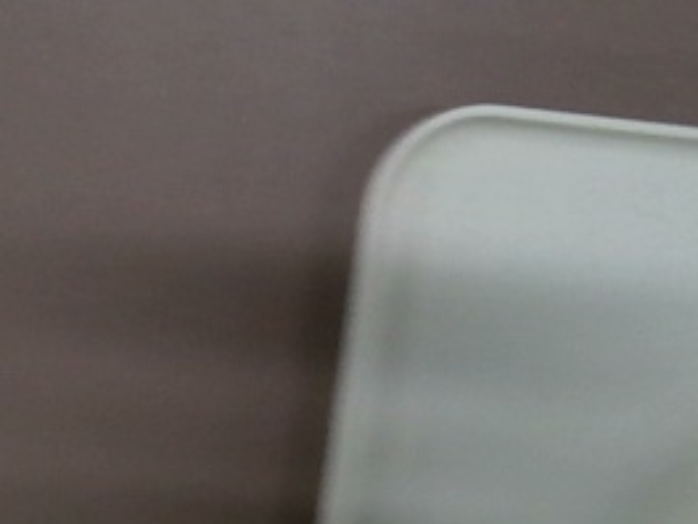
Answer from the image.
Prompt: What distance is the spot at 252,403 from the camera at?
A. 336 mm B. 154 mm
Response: A.

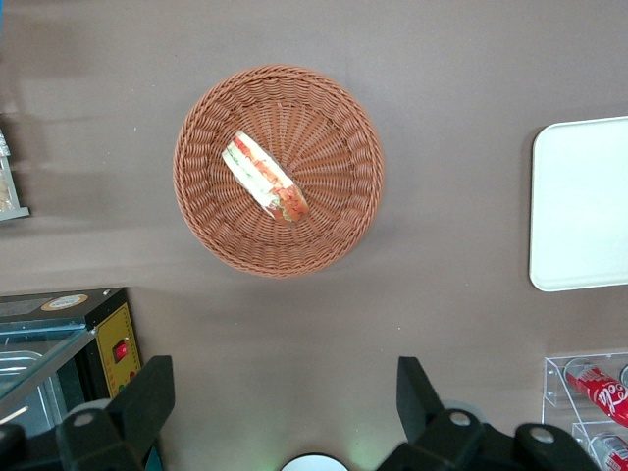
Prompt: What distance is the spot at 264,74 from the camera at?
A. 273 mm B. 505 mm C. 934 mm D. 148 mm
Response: B.

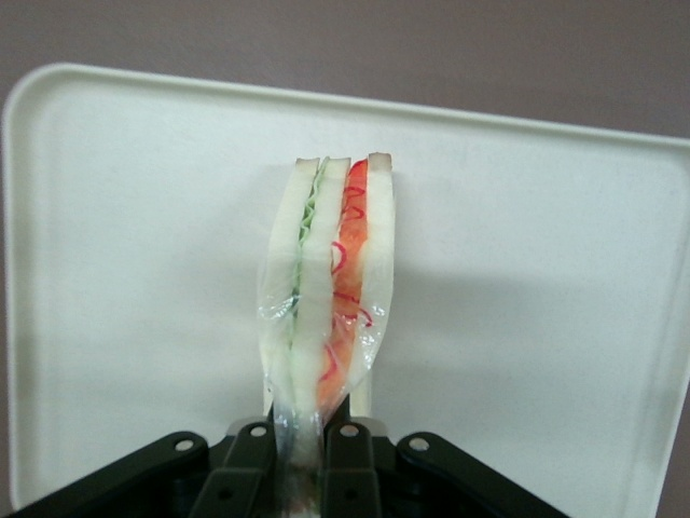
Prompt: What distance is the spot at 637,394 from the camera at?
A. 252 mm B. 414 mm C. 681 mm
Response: A.

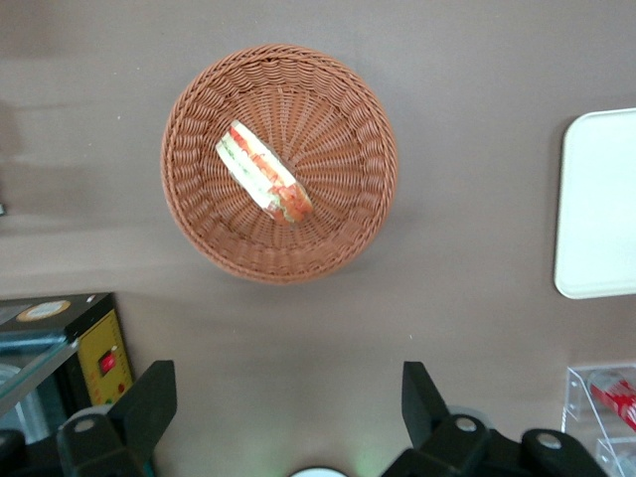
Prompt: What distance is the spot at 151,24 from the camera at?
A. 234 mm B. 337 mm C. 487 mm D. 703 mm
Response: C.

